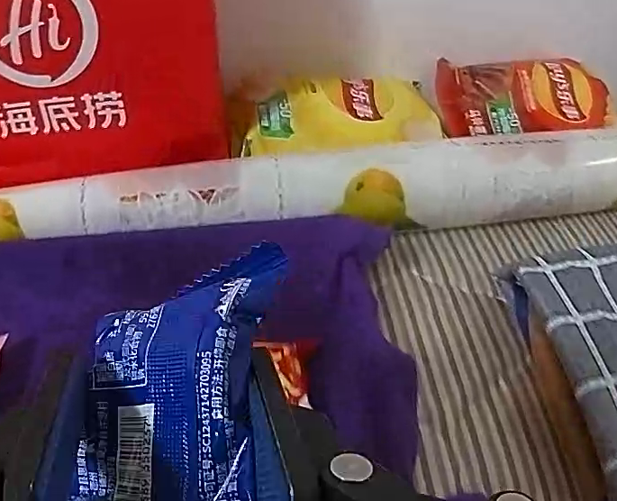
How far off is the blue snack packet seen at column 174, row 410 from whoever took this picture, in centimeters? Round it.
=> 10
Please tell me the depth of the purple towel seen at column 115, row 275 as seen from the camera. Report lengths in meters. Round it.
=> 0.33
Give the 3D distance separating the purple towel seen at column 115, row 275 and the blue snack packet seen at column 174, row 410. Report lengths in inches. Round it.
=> 10
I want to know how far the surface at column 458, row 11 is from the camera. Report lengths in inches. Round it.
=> 18
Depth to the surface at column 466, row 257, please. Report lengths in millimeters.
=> 378
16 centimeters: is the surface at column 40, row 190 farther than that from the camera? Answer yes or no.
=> yes
